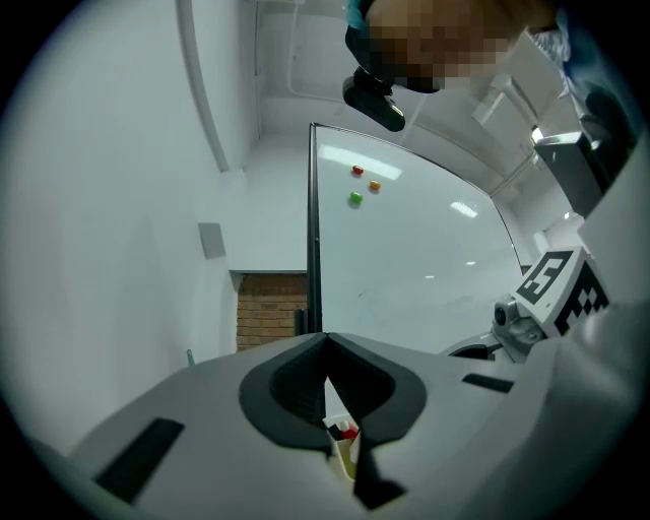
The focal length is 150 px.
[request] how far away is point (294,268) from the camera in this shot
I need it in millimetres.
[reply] The depth is 987 mm.
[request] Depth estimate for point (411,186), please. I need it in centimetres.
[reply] Depth: 38.9 cm.
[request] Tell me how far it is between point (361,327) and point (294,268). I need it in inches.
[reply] Looks like 31.9 in.
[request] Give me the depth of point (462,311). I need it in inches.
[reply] Looks like 10.8 in.
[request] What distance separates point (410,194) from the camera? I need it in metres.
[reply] Its depth is about 0.371 m.
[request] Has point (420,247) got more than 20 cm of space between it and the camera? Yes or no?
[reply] yes
